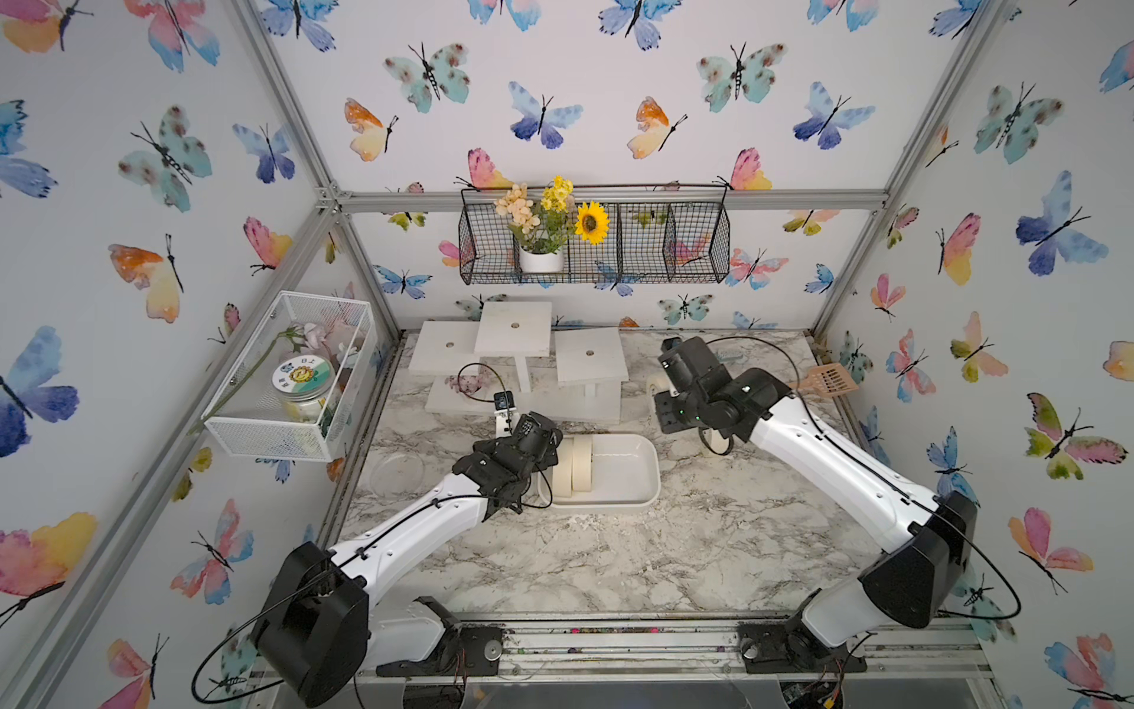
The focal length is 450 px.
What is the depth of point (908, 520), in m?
0.427
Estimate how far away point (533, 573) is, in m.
0.838
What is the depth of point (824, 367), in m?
1.150
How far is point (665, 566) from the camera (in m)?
0.845
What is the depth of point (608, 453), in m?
0.992
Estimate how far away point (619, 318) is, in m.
1.255
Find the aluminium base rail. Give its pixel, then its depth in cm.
(911, 652), 75.8 cm
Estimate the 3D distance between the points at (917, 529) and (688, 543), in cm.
50.2
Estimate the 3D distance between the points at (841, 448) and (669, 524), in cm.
48.6
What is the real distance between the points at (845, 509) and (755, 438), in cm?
11.6
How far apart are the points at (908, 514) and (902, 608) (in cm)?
10.2
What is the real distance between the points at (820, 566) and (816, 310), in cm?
68.1
